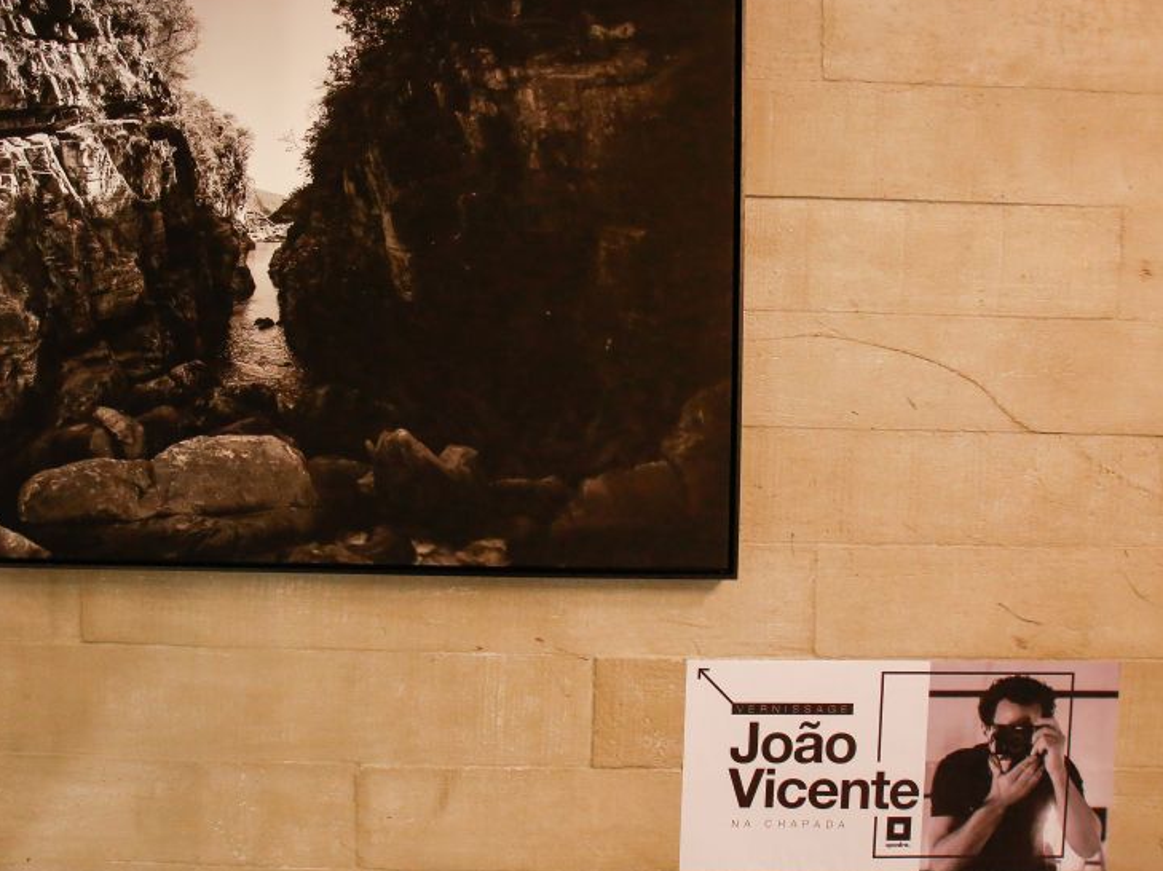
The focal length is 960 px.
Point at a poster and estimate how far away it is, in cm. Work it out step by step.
Pixel: (897, 766)
Edge pixels: (683, 769), (1111, 763)
Size in pixels = √((1111 − 683)² + (769 − 763)²) = 428 px
True size ≈ 43.0 cm
Distance = focal length × true size / size in pixels = 960 × 43.0 / 428 = 96.4 cm
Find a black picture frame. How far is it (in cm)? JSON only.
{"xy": [402, 565], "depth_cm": 93.3}
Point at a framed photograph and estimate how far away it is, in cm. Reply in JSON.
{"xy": [276, 249], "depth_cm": 93.0}
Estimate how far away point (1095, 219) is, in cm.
95.0
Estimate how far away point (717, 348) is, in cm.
92.8
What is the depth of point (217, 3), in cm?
93.2
